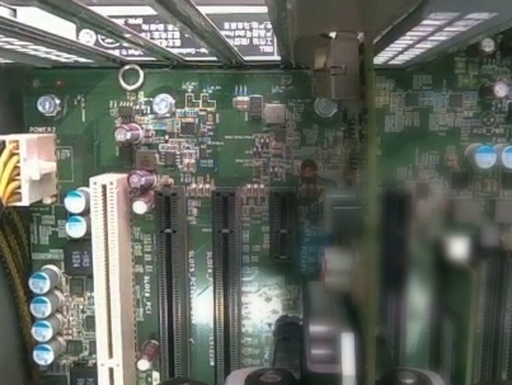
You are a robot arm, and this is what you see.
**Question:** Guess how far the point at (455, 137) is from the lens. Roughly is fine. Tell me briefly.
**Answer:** Somewhere near 18 centimeters.

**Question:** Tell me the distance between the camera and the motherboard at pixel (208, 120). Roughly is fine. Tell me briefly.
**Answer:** Estimated at 18 centimeters.

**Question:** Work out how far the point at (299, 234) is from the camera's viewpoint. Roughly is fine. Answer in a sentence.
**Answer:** I'd estimate 18 centimeters.

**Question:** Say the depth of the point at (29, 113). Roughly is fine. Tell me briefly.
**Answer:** About 19 centimeters.

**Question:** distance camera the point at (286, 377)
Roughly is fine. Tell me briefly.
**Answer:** Somewhere near 11 centimeters.

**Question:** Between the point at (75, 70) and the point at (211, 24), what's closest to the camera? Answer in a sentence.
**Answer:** The nearer one is the point at (211, 24).

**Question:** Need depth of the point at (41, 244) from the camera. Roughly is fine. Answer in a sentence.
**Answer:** It's roughly 19 centimeters from the lens.

